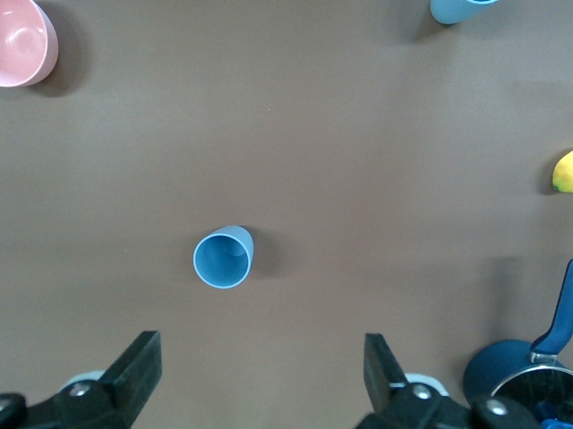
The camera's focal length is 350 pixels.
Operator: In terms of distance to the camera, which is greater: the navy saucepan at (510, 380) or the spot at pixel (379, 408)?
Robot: navy saucepan at (510, 380)
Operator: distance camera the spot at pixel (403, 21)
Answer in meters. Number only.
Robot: 0.497
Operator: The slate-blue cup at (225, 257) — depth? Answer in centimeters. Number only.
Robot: 54.7
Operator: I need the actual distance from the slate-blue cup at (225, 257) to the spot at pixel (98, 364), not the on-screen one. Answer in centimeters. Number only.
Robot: 32.9
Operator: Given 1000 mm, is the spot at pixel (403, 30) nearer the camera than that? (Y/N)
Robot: Y
